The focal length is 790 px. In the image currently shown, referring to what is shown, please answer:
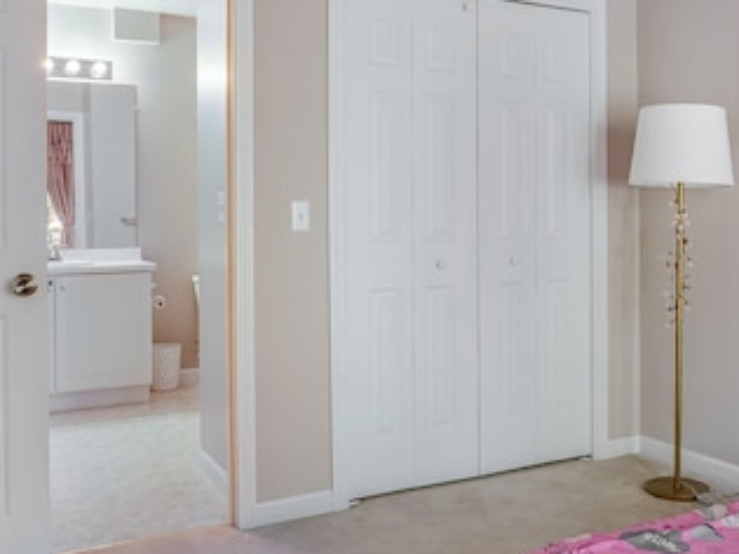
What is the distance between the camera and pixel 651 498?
317cm

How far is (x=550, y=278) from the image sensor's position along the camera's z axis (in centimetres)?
361

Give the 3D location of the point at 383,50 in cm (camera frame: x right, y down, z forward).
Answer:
(7, -93, 323)

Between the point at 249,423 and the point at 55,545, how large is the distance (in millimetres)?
803

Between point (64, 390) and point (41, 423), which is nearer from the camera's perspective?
point (41, 423)

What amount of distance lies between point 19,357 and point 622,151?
2676 mm

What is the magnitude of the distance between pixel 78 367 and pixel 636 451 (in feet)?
10.8

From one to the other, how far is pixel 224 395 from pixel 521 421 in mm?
1323

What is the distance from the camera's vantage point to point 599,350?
3713 mm

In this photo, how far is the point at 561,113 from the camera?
11.7ft

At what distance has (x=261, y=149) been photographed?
3031mm

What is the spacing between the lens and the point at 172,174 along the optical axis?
5.90 metres

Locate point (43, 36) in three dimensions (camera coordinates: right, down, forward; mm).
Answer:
(-991, -745, 2544)

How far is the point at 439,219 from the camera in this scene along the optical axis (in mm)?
3383

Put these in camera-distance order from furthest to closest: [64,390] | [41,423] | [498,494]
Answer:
[64,390], [498,494], [41,423]

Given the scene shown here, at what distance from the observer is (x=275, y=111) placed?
3.04 metres

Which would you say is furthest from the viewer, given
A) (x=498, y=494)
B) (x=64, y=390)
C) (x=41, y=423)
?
(x=64, y=390)

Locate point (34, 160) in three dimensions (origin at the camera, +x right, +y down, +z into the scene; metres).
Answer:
(-1.02, -0.36, 2.57)

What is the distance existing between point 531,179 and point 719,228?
2.78ft

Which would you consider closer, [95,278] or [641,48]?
[641,48]

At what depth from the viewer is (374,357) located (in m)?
3.31

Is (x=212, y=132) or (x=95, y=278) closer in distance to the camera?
(x=212, y=132)

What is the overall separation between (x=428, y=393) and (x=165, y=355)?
2679 millimetres
